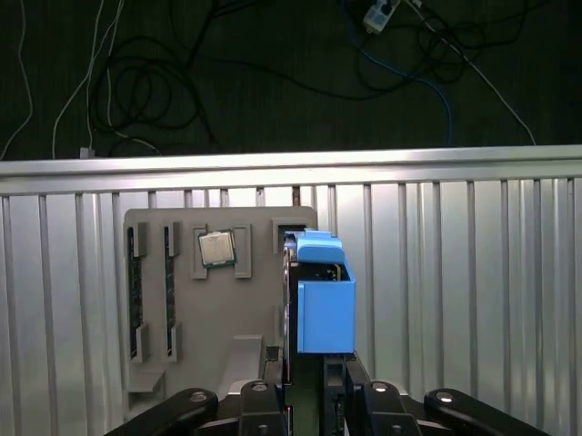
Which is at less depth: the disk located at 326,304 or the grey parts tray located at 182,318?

The disk.

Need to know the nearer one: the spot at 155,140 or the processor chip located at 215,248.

The processor chip located at 215,248.

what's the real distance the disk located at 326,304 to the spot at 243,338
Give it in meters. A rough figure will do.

0.3 m.

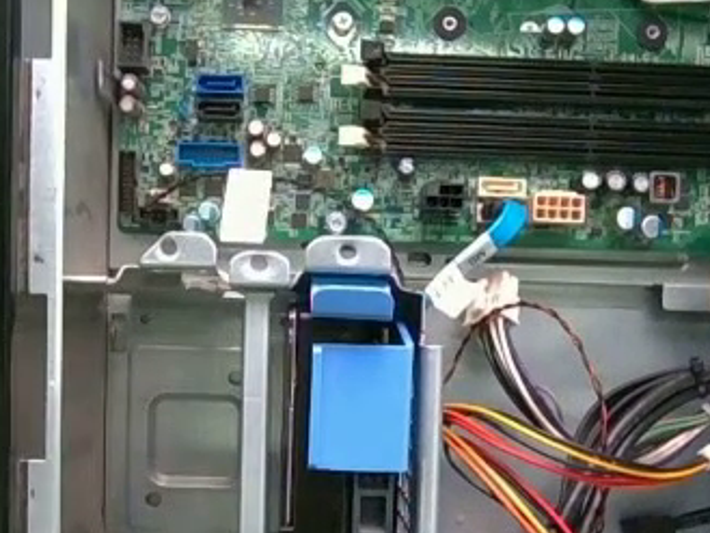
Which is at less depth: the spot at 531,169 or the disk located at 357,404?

The disk located at 357,404.

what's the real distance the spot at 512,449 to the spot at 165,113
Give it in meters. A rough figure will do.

0.2 m.

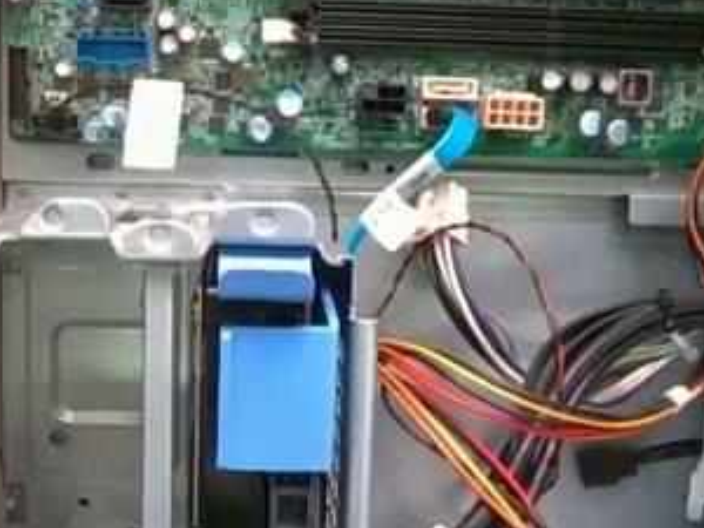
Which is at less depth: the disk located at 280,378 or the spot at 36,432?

The disk located at 280,378.

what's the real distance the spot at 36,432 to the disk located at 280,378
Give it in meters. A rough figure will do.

0.2 m.

